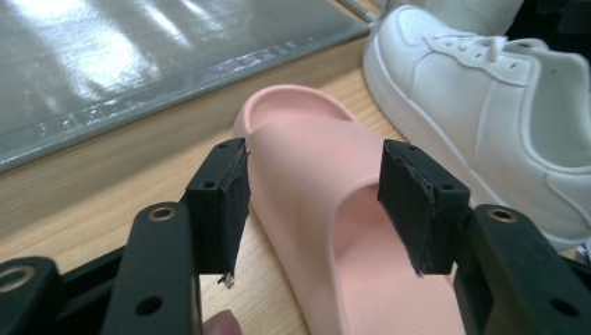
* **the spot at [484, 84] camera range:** 219 mm.
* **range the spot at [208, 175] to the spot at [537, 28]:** 387 mm.
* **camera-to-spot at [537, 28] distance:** 311 mm.
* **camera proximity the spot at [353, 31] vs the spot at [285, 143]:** The spot at [285, 143].
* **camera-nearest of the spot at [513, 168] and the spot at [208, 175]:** The spot at [208, 175].
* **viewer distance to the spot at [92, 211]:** 185 mm.
